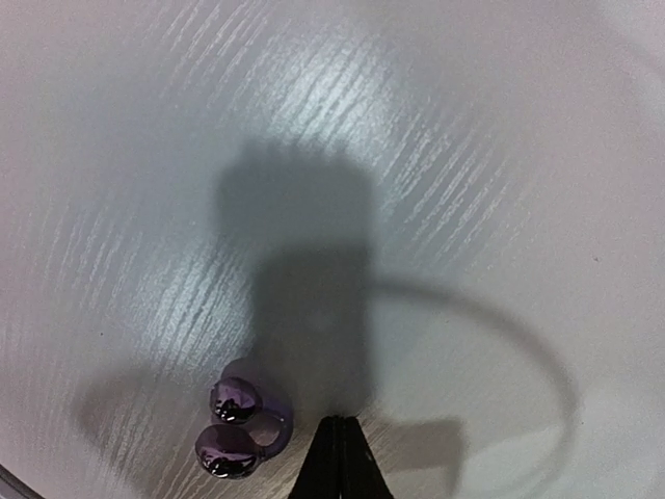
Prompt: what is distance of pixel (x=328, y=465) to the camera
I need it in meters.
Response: 0.068 m

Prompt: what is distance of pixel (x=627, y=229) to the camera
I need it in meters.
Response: 0.090 m

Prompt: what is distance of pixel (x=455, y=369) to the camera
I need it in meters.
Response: 0.094 m

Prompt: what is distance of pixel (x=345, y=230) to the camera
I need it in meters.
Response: 0.083 m

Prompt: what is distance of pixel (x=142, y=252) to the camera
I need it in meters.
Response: 0.080 m

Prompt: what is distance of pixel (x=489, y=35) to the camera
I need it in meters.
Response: 0.075 m

